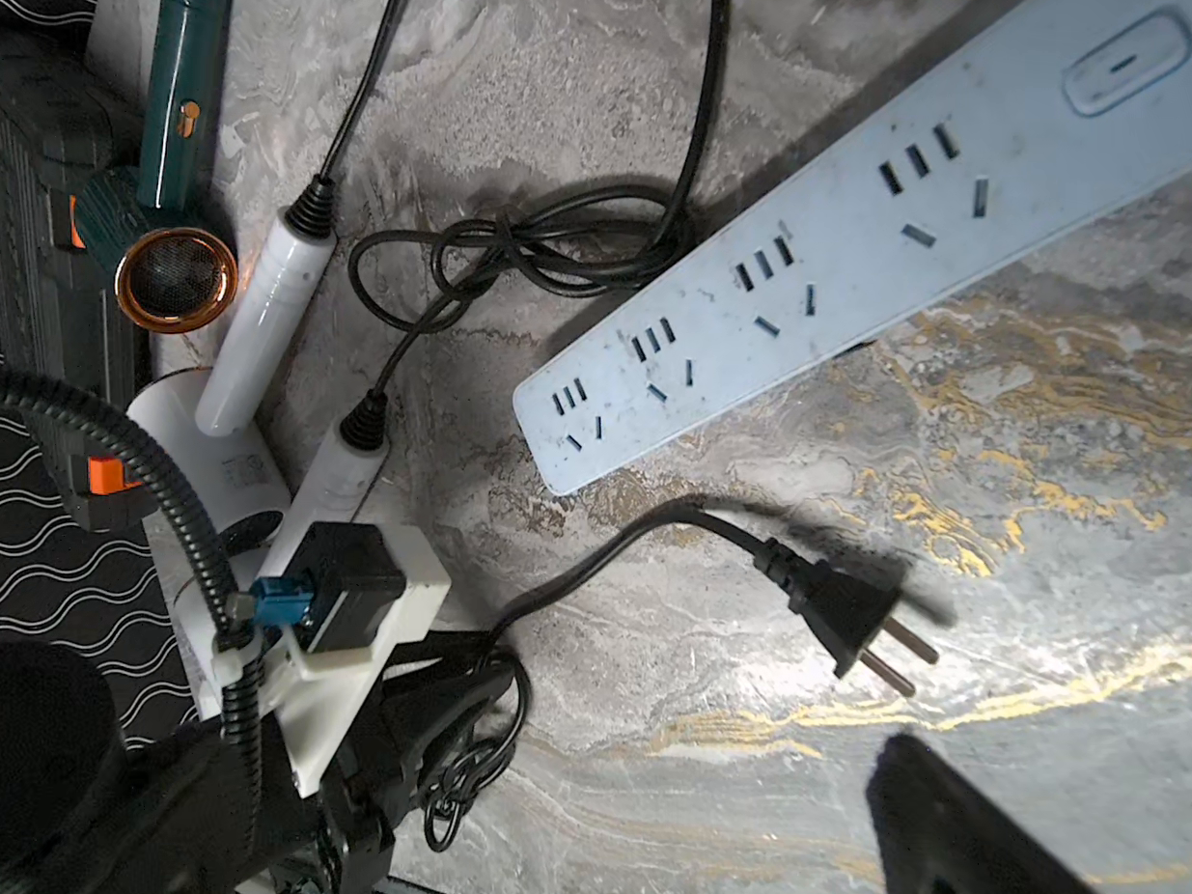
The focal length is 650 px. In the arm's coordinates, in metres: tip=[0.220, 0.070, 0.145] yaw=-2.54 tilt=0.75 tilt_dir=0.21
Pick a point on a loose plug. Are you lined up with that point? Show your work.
Loose plug: pixel (850, 618)
Going straight down, the gripper lands at: (864, 517)
Offset right in the image ≈ 0.001 m
Offset up in the image ≈ -0.027 m
Image right, in the arm's axes = (cos(yaw), sin(yaw)) = (cos(-2.54), sin(-2.54)) = (-0.824, -0.566)
Image up, in the arm's axes = (-sin(yaw), cos(yaw)) = (0.566, -0.824)
Move = offset right × image right + offset up × image up = 0.001 × (-0.824, -0.566) + (-0.027) × (0.566, -0.824) = (-0.016, 0.022) m
Goal = tip + move = (0.220, 0.070) + (-0.016, 0.022) = (0.204, 0.092) m
Distance to move = √((-0.016)² + 0.022²) = 0.027 m
Lined up (within 0.02 m)? 0.027 ≥ 0.02, so no
